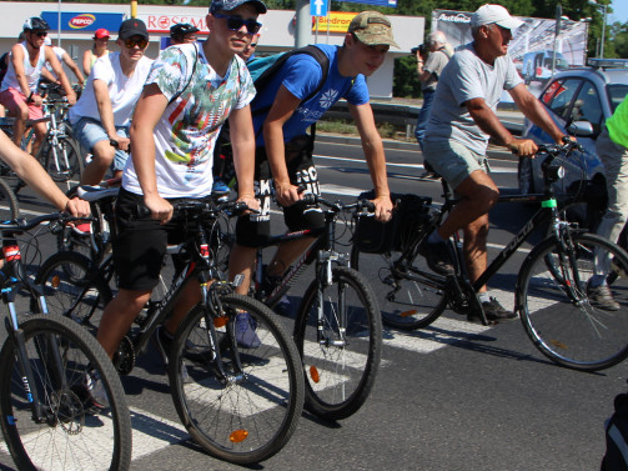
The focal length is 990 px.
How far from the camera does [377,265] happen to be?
24.3 ft

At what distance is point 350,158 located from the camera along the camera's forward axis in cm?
2003

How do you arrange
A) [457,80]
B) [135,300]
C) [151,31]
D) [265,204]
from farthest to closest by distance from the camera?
[151,31]
[457,80]
[265,204]
[135,300]

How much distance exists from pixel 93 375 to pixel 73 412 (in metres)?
0.28

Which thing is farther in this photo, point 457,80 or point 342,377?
point 457,80

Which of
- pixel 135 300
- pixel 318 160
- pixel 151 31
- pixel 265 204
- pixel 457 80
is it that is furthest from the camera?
pixel 151 31

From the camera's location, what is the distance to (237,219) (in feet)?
18.6

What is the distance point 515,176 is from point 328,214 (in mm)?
12592

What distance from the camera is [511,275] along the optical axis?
849 cm

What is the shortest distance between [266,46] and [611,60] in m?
53.8

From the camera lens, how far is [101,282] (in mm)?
5410

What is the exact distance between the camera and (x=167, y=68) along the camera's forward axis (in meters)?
4.49

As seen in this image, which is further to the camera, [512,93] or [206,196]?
[512,93]

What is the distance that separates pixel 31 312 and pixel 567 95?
8104 mm

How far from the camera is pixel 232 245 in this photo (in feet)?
18.3

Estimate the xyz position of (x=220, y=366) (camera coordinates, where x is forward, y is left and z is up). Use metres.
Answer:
(4.39, 0.42, -0.58)

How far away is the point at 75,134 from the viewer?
8520 mm

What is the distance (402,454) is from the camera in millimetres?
4649

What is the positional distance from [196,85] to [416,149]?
57.7 feet

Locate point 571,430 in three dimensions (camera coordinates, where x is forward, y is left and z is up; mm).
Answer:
(4998, -1270, -967)

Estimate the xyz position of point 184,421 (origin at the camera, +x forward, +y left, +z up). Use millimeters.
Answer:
(4578, 606, -868)

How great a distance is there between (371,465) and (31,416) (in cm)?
154
